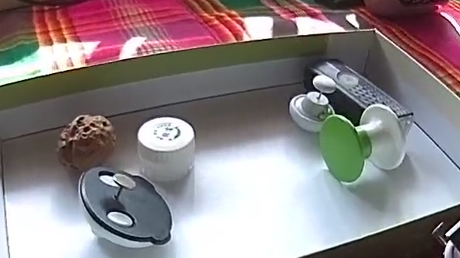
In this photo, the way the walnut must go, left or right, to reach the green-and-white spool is right.
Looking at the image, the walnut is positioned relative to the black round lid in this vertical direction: up.
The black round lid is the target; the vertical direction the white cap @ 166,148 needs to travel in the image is down.
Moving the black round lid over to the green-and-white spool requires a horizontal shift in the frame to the right.
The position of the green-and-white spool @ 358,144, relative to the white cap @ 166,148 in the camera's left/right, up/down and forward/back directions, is 0.087 meters to the right, 0.002 meters up and 0.006 meters back.
